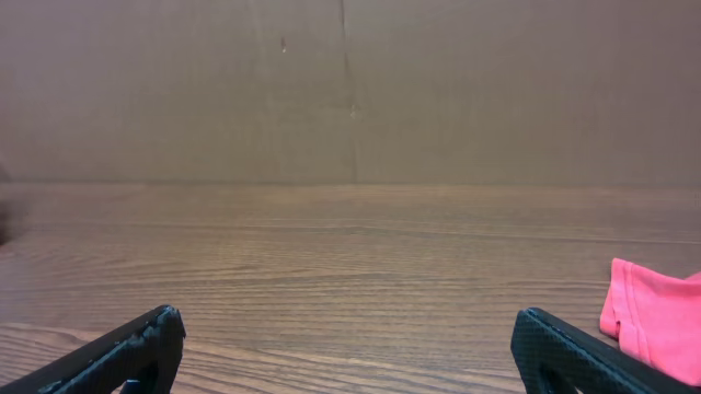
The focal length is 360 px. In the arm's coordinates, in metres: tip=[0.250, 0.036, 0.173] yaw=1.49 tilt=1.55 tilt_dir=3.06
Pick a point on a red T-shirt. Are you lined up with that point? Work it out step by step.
Red T-shirt: at (657, 312)
Spot straight below the gripper: below the picture
Offset right in the picture ≈ 0.266 m
Offset up in the picture ≈ 0.170 m
Picture right, in the arm's axes = (cos(yaw), sin(yaw)) = (cos(1.49), sin(1.49)) = (0.081, 0.997)
Picture up, in the arm's axes = (-sin(yaw), cos(yaw)) = (-0.997, 0.081)
Move = offset right × picture right + offset up × picture up = 0.266 × (0.081, 0.997) + 0.170 × (-0.997, 0.081) = (-0.148, 0.279) m
New position = tip + move = (0.250, 0.036) + (-0.148, 0.279) = (0.102, 0.315) m
Length of the move = √((-0.148)² + 0.279²) = 0.316 m
Lined up (within 0.02 m)? 0.316 ≥ 0.02, so no
